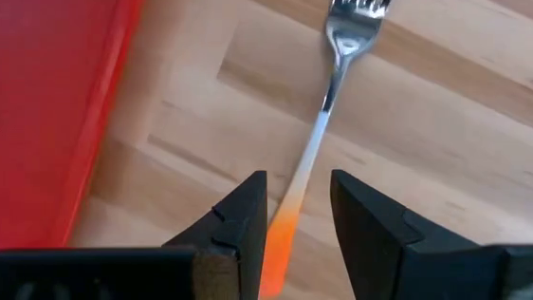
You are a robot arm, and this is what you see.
required lateral move for the fork - right
the fork distance along gripper axis - 0.062m
EE-frame vertical error the fork - up by 0.058m
